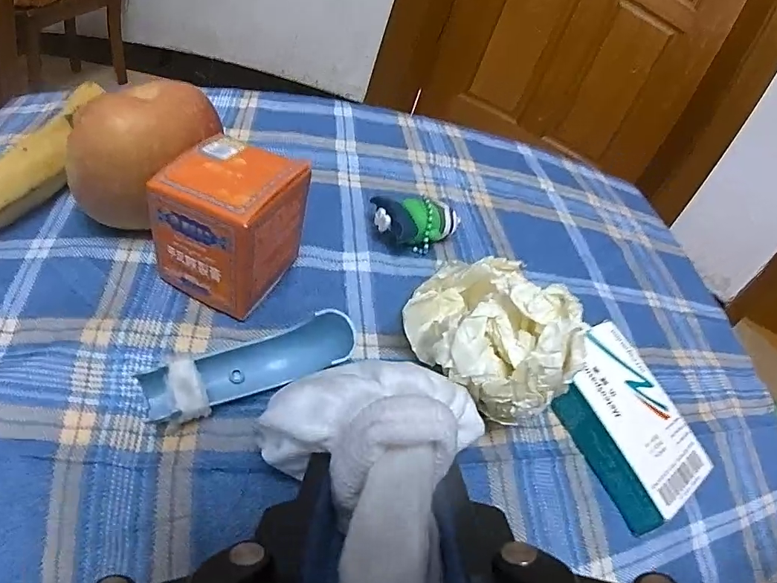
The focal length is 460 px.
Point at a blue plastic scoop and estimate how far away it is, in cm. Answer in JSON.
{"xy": [254, 372], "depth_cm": 15.6}
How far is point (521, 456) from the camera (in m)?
0.167
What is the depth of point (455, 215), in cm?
22.7
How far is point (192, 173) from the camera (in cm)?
13.9
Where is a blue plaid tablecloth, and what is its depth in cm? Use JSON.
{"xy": [24, 454], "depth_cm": 11.2}
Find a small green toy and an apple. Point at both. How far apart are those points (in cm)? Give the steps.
Small green toy: at (414, 220), depth ~ 21.1 cm
Apple: at (135, 142), depth ~ 13.9 cm
Offset across the image ~ 10.8 cm
Depth offset = 21.1 - 13.9 = 7.2 cm
Straight-line distance = sqrt(offset across the image**2 + depth offset**2) = sqrt(10.8**2 + 7.2**2) = 13.0 cm
